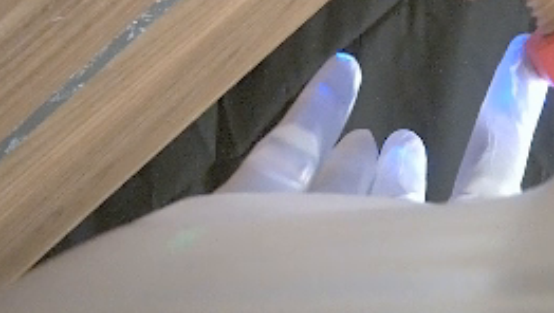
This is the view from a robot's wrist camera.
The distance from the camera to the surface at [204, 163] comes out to 60.6 centimetres.
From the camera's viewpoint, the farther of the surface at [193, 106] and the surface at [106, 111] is the surface at [193, 106].
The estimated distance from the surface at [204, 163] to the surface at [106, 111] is 20.1 centimetres.
